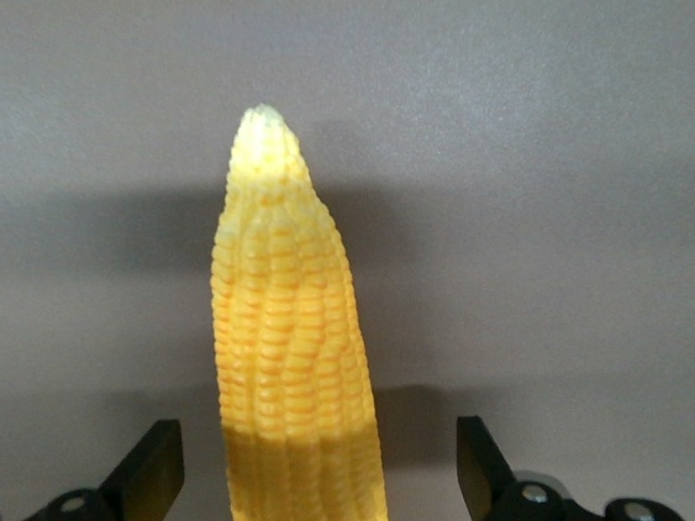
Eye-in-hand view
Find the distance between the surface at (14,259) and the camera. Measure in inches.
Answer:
6.5 in.
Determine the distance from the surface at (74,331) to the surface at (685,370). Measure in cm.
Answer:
21.5 cm.
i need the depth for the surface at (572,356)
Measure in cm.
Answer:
16.4 cm.
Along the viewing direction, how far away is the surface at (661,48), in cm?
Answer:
14.2 cm.
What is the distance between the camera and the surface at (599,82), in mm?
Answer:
145 mm.
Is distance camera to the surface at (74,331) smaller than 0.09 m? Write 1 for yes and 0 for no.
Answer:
0
